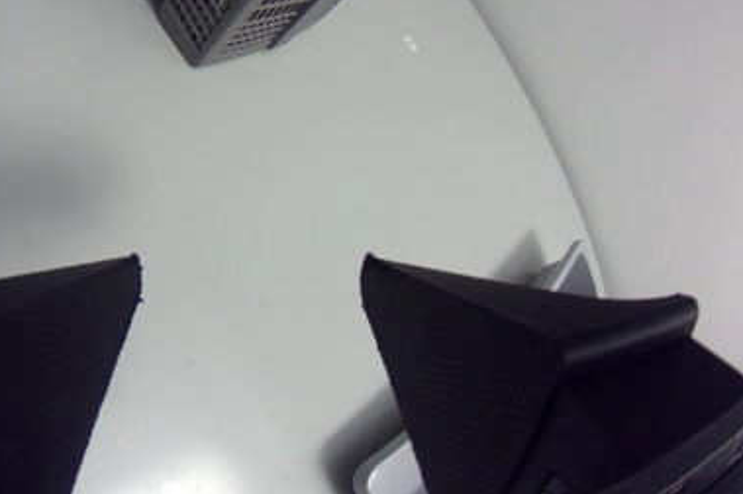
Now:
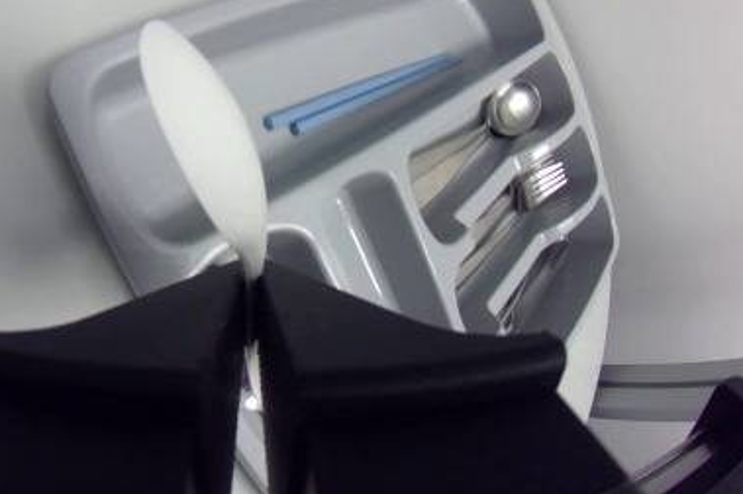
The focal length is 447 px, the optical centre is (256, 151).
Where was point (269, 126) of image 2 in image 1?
hidden
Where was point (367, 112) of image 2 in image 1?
hidden
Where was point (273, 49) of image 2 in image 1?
hidden
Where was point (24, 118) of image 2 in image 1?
[316, 484]
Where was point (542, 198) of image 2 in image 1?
hidden
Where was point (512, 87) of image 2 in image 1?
hidden
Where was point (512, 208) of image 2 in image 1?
hidden
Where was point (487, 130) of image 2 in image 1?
hidden
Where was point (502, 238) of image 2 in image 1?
hidden
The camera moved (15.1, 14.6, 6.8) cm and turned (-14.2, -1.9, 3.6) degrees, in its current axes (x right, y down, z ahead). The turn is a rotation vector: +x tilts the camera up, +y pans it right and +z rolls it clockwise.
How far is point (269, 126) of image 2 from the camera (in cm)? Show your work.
Match in image 1: hidden, so can't triangulate
Estimated depth: about 22.2 cm
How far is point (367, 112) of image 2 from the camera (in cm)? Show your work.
Match in image 1: hidden, so can't triangulate
Estimated depth: about 25.4 cm
